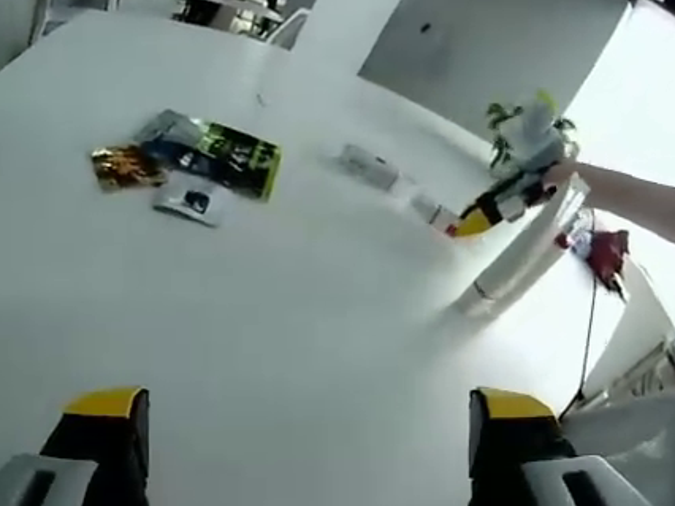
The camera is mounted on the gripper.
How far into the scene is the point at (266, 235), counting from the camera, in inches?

11.3

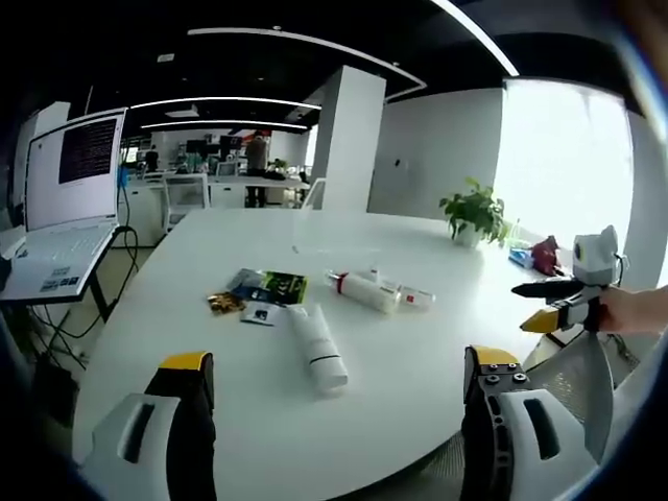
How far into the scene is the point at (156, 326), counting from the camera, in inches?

10.2

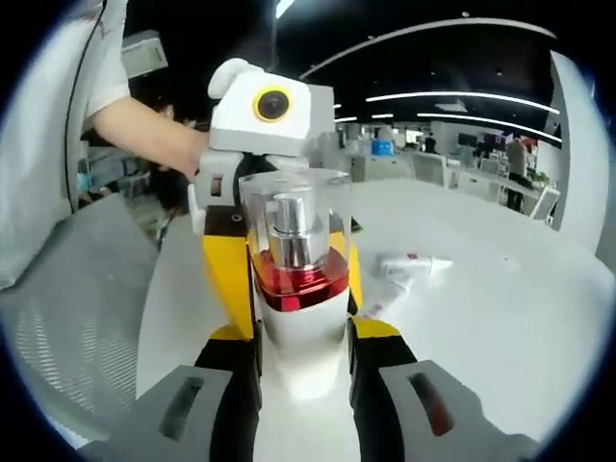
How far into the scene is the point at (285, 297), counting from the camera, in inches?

2.9

